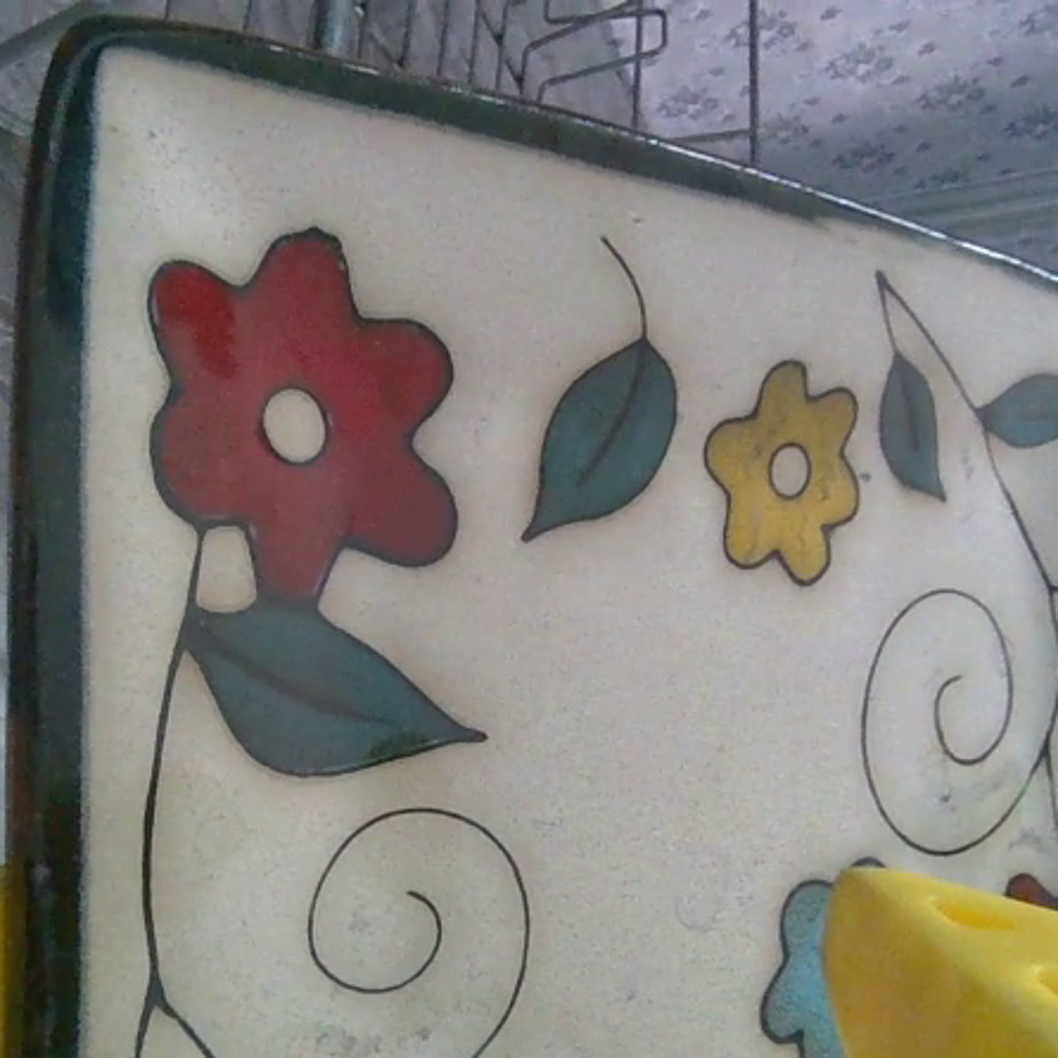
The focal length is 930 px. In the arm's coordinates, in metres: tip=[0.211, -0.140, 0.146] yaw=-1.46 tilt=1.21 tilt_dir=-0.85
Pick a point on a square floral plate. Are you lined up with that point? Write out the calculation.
Square floral plate: at (572, 534)
Spot straight below the gripper: (345, 909)
Offset right in the image ≈ 0.024 m
Offset up in the image ≈ 0.043 m
Image right, in the arm's axes = (cos(yaw), sin(yaw)) = (cos(-1.46), sin(-1.46)) = (0.111, -0.994)
Image up, in the arm's axes = (-sin(yaw), cos(yaw)) = (0.994, 0.111)
Move = offset right × image right + offset up × image up = 0.024 × (0.111, -0.994) + 0.043 × (0.994, 0.111) = (0.045, -0.019) m
Target = tip + move = (0.211, -0.140) + (0.045, -0.019) = (0.256, -0.159) m
Length of the move = √(0.045² + (-0.019)²) = 0.049 m
Lined up (within 0.02 m)? 0.049 ≥ 0.02, so no
